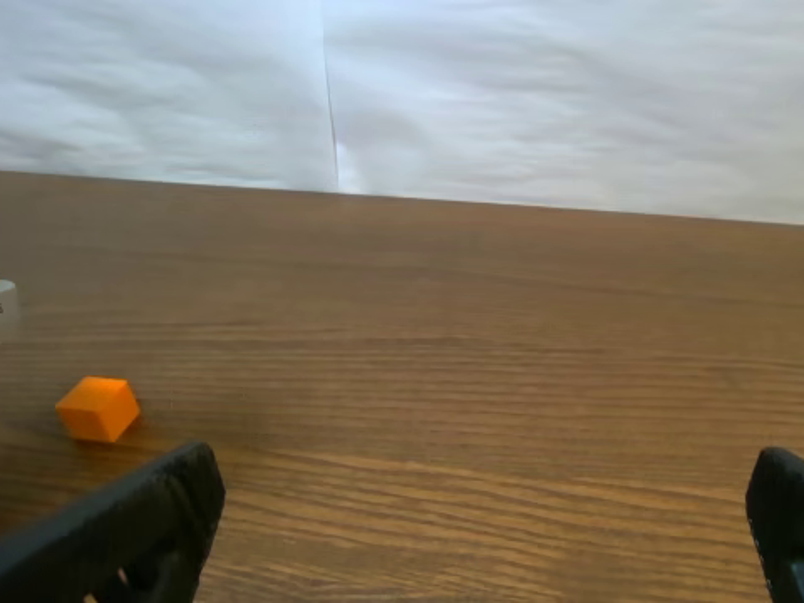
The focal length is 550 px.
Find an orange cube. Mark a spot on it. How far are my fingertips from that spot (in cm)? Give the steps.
Where the fingertips would meet: at (483, 476), depth ≈ 9.9 cm
Orange cube: at (99, 407), depth ≈ 31.0 cm
Ahead = object depth - fingertip depth = 31.0 - 9.9 = 21.1 cm
Right of the fingertips ≈ -21.8 cm
Down from the fingertips ≈ 2.7 cm
Distance = √(ahead² + right² + down²) = √(21.1² + (-21.8)² + 2.7²) = 30.5 cm
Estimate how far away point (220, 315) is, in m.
0.435
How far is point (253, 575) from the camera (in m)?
0.254
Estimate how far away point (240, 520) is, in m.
0.279
